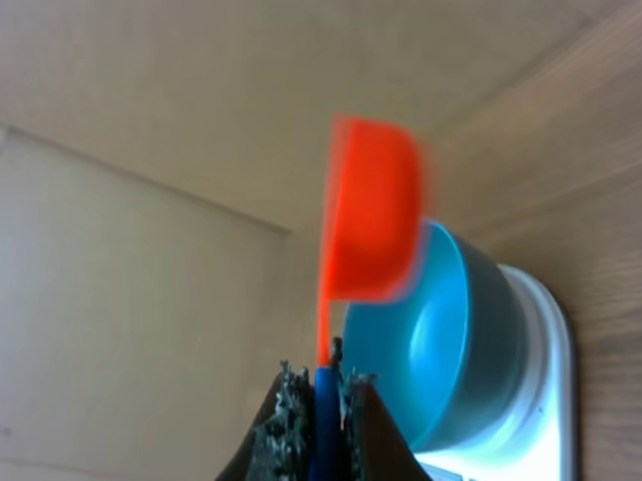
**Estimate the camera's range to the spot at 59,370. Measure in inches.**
35.3 inches

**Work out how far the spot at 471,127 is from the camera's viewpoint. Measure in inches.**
19.0 inches

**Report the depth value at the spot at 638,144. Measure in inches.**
11.1 inches

